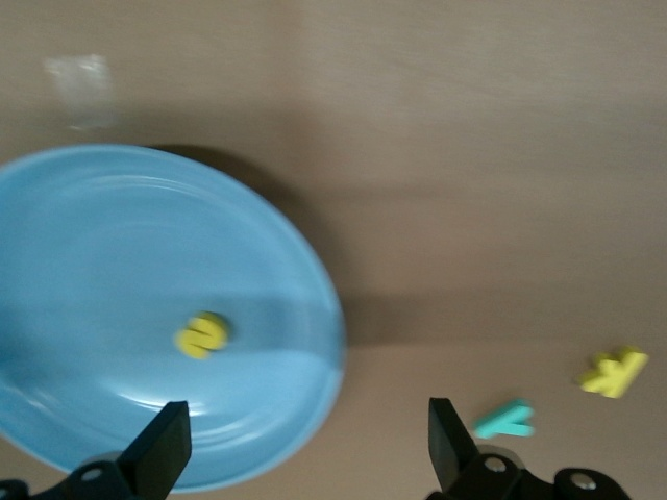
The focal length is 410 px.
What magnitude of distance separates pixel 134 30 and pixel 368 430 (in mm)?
249

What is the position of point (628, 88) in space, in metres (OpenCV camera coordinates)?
(0.136, -0.078, 0.186)

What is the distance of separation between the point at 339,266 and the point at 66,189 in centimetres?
13.5

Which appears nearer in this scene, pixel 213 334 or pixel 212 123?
pixel 212 123

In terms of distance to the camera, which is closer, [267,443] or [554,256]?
[554,256]

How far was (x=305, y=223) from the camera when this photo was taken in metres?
0.206

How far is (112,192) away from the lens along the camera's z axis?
0.617ft

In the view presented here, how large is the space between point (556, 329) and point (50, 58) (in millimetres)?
290

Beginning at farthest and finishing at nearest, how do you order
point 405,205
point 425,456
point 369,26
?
point 425,456
point 405,205
point 369,26

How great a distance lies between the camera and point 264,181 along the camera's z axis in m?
0.198

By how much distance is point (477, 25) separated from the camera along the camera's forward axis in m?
0.176

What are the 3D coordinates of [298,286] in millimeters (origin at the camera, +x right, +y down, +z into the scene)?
(-19, 17, 207)

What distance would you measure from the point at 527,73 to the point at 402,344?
0.498ft

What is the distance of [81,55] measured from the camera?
0.176 meters

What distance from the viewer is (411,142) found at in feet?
0.633

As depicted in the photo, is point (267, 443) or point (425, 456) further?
point (425, 456)

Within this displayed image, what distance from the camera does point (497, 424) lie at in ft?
0.817

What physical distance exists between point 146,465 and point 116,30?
0.567 feet

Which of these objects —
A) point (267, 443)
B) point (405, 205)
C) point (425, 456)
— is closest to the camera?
point (405, 205)

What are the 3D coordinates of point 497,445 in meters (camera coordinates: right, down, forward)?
(0.105, 0.125, 0.263)

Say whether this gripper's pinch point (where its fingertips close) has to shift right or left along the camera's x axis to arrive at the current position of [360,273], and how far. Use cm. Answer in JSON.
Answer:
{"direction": "right", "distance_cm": 2.3}

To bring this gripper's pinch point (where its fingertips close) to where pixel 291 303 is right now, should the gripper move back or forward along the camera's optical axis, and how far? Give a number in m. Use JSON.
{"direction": "forward", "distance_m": 0.048}

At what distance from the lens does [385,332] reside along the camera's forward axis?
0.230 m

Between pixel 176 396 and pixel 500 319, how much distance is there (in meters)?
0.192

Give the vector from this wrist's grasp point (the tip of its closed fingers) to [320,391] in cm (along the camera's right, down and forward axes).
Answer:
(0.1, 1.3, 5.7)

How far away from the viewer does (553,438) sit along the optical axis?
0.261m

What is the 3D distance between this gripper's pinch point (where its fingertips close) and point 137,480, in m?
0.070
